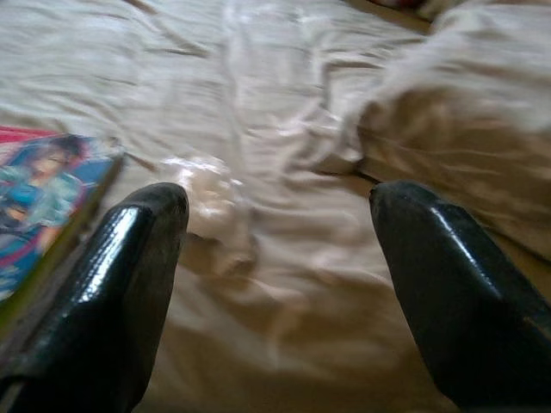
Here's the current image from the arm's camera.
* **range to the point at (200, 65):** 0.532 m
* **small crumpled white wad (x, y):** (207, 193)
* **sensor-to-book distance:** 0.302 m
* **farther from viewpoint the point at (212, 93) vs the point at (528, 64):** the point at (212, 93)
